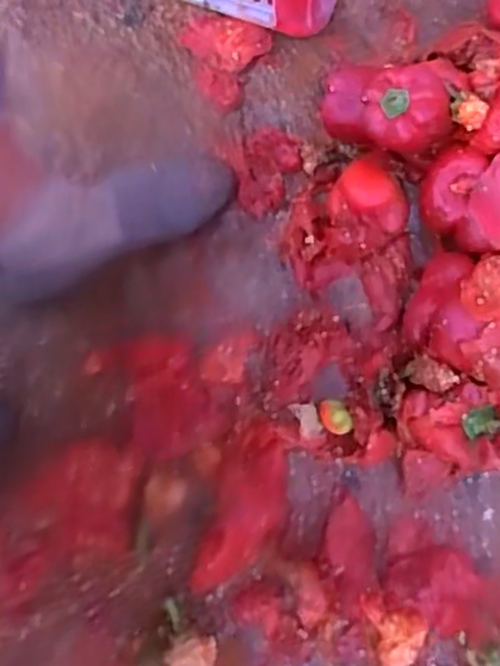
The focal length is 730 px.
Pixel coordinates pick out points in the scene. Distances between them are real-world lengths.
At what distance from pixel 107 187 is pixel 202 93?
0.510ft

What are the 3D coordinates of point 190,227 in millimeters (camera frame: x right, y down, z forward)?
(-58, -106, 719)

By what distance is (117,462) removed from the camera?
0.736 meters

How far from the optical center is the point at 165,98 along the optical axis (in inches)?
30.08

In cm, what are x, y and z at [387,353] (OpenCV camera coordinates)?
(13.0, 1.5, 69.8)

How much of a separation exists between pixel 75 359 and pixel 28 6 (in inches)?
15.31

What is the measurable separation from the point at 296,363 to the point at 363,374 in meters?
0.064

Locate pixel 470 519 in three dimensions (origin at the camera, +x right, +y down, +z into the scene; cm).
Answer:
(20.5, 16.2, 71.7)

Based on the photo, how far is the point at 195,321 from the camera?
2.420ft

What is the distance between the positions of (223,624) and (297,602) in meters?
0.071

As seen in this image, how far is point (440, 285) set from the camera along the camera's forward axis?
65.9cm

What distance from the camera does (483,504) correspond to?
720 millimetres

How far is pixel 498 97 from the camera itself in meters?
0.632

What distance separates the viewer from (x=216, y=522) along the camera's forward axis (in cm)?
68.8

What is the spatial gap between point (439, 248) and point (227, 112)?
0.264 meters

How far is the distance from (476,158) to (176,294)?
12.70 inches

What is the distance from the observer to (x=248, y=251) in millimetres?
748

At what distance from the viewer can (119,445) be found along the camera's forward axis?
29.04 inches
